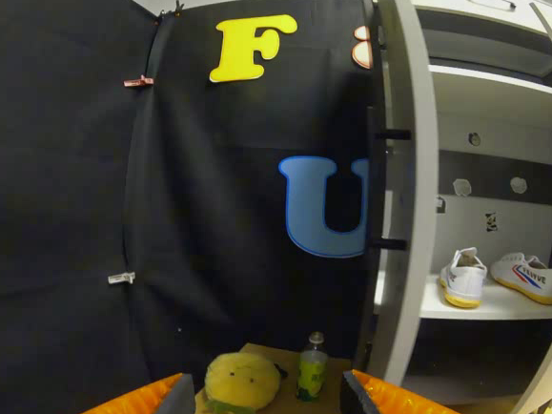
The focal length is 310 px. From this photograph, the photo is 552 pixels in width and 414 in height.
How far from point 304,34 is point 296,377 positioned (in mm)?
1145

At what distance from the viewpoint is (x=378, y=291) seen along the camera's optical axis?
47.1cm

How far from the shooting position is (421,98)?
0.20 metres

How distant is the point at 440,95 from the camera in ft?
1.85

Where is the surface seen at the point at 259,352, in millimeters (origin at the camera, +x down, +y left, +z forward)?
(499, 47, 828)

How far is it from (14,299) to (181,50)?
3.468 feet

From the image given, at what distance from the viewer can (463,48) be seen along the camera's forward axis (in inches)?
22.09

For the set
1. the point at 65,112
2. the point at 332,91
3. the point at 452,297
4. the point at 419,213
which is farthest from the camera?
the point at 332,91

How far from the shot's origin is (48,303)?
0.57 m

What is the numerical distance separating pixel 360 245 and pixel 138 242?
682 mm

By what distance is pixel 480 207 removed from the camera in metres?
0.63

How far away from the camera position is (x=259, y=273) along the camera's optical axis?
86.8cm

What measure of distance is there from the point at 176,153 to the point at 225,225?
31.9 centimetres

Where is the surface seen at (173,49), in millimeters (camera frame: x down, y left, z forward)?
(-698, 381, 978)

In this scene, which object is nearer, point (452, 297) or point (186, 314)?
point (452, 297)

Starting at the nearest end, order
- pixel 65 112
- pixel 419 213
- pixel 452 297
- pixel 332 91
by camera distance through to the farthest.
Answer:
pixel 419 213
pixel 452 297
pixel 65 112
pixel 332 91

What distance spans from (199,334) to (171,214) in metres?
0.46

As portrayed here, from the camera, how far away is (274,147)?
2.838ft

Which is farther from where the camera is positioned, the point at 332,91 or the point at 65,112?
the point at 332,91

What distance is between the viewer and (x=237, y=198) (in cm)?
89.1

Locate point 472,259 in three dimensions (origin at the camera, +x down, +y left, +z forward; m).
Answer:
(0.106, -0.384, 0.498)

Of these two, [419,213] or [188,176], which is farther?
[188,176]

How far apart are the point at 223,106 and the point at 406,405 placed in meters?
0.97
